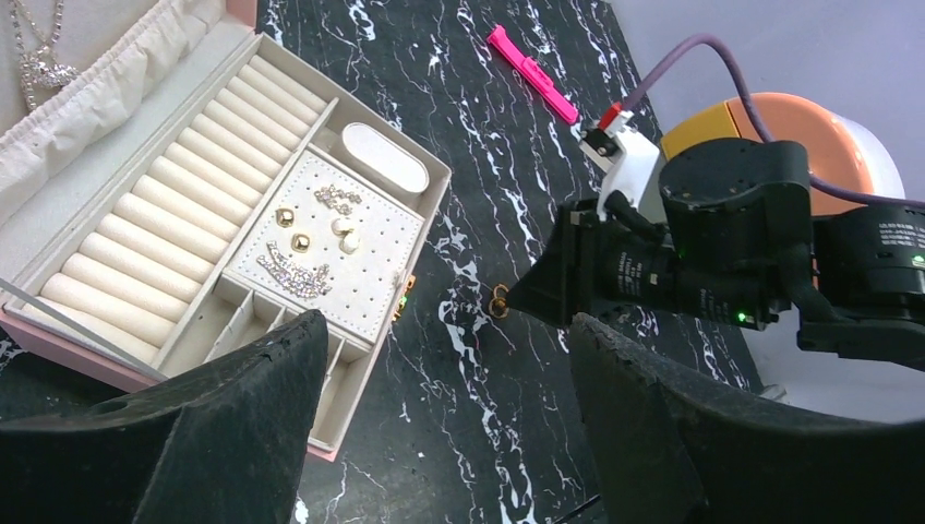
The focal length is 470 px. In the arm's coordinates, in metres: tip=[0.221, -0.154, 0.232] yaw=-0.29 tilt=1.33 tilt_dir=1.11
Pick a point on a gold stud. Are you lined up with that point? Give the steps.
Gold stud: at (300, 239)
Going straight down, the gripper lands at: (266, 398)
Error right in the image: about -0.012 m, ignoring height (the point only appears right of the landing spot because of the viewpoint)
Error up in the image: about 0.086 m
Image right, in the arm's axes = (cos(yaw), sin(yaw)) = (cos(-0.29), sin(-0.29)) = (0.958, -0.286)
Image up, in the arm's axes = (-sin(yaw), cos(yaw)) = (0.286, 0.958)
Move = error right * image right + error up * image up = -0.012 * (0.958, -0.286) + 0.086 * (0.286, 0.958) = (0.013, 0.086) m
Target = tip + move = (0.221, -0.154) + (0.013, 0.086) = (0.234, -0.068) m
Length of the move = sqrt(0.013^2 + 0.086^2) = 0.087 m
Lined up (within 0.02 m)? 0.087 >= 0.02, so no
